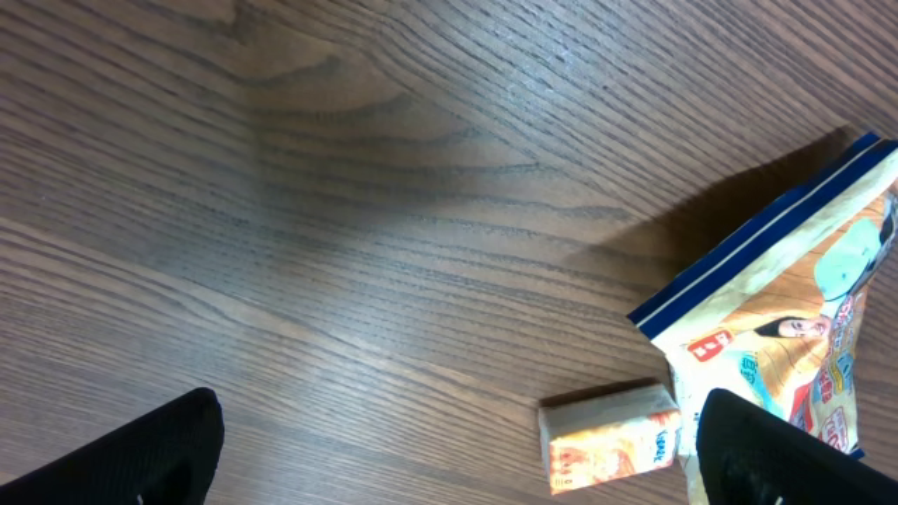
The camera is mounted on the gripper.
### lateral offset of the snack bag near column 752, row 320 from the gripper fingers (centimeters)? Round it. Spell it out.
thirteen centimetres to the right

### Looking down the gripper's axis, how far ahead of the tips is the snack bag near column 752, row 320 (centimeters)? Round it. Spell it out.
ten centimetres

